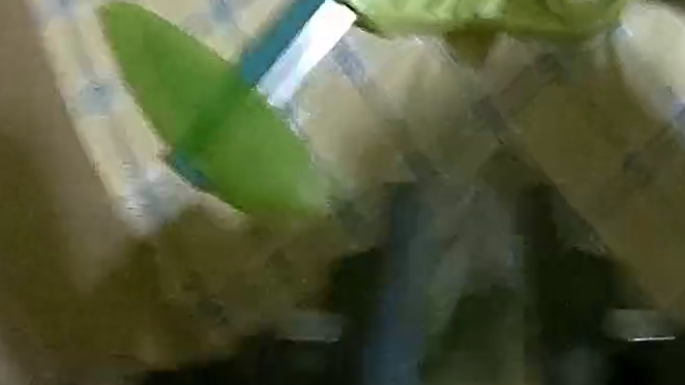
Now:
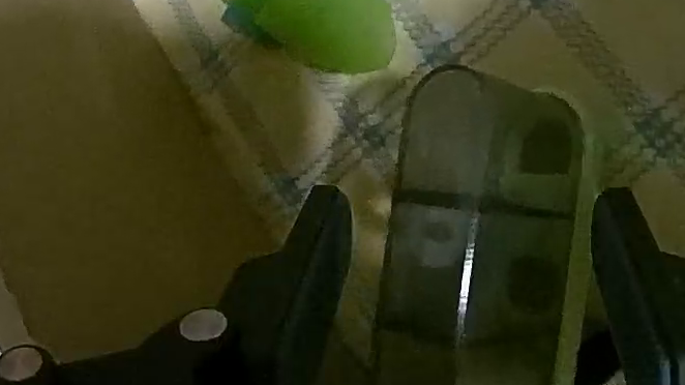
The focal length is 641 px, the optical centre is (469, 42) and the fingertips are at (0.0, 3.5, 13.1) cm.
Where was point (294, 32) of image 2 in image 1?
[226, 177]
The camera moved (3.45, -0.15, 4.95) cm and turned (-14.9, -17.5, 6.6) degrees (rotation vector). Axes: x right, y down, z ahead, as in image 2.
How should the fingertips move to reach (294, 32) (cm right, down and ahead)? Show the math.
Match in image 1: (226, 177)
Lens distortion: large, but it mostly cancels out here
With the camera's turn undone = (226, 177) rotated by (14.9, 17.5, -6.6) degrees = (442, 18)
Shift in x = 442 - 294 = 148 px
Pixels from centre = 442 - 469 = -27 px
Depth = (focal length · move right - pixels from centre · move ahead) / shift = (641 · 3.45 - (-27) · 4.95) / 148 = (2211.45 - (-133.65)) / 148 = 2345.1 / 148 = 15.8 cm
Right of the camera = (x - centre x) · depth / focal length = (294 - 469) · 15.8 / 641 = -4.3 cm
Down from the camera = (y - centre y) · depth / focal length = (32 - 42) · 15.8 / 641 = -0.2 cm
Offset = (right, down, depth) - fingertips = (-4.3, -0.2, 15.8) - (0.0, 3.5, 13.1) = (-4.3, -3.7, 2.7) cm
Would closing now pinch that exact spot? no
